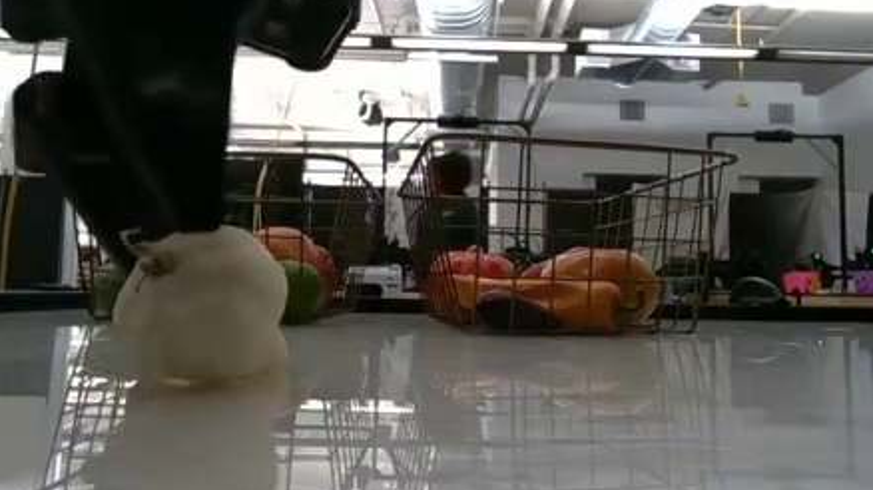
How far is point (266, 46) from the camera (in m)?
0.26
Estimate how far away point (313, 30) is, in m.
0.26
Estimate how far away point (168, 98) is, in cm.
16.7
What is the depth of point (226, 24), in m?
0.18
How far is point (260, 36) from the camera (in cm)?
25.8
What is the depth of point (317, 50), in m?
0.27
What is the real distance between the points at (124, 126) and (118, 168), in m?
0.07
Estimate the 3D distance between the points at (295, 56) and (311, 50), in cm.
0.8
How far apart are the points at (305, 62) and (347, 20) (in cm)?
3.0
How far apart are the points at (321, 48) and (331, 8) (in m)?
0.02
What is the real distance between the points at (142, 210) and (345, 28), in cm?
10.0
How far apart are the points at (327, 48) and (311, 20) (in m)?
0.02
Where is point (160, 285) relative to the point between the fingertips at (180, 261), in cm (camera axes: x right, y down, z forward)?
-1.6, 0.9, 2.1
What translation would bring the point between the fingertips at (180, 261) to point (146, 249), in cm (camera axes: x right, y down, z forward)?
-2.2, -0.3, 2.3
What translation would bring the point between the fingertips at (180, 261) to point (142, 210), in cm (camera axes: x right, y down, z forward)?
-2.6, -1.6, 2.9
